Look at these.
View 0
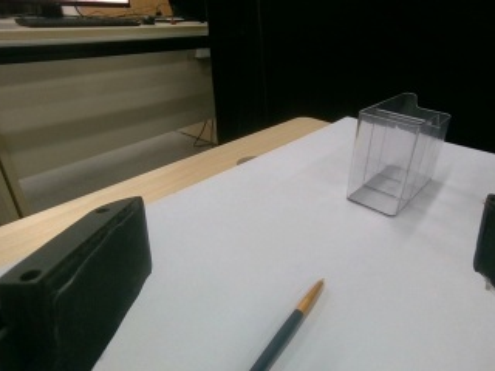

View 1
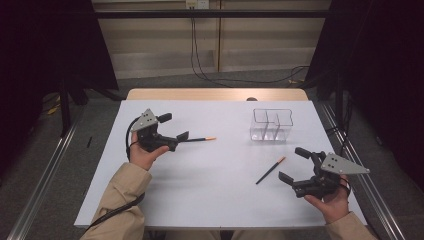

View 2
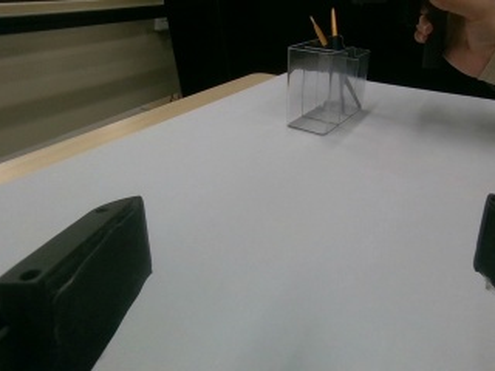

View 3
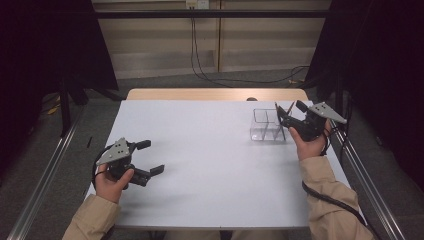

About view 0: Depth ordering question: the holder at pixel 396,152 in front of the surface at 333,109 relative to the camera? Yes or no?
yes
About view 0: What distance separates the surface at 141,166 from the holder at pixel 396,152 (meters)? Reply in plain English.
Close to 1.72 m.
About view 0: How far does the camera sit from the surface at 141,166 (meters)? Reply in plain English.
1.87 m or so.
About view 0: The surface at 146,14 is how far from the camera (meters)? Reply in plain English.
The surface at 146,14 sits about 1.79 m away.
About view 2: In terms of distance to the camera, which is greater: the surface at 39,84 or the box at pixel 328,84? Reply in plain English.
It's the surface at 39,84.
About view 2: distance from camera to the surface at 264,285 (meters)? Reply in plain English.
Its depth is about 0.22 m.
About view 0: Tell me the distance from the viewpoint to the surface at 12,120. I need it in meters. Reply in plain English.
It's 1.25 m away.
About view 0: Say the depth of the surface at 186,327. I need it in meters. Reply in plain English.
Roughly 0.23 m.
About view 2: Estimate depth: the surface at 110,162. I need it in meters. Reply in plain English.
The surface at 110,162 sits about 0.38 m away.
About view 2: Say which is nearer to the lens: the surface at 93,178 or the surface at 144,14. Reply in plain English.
The surface at 93,178 is closest.
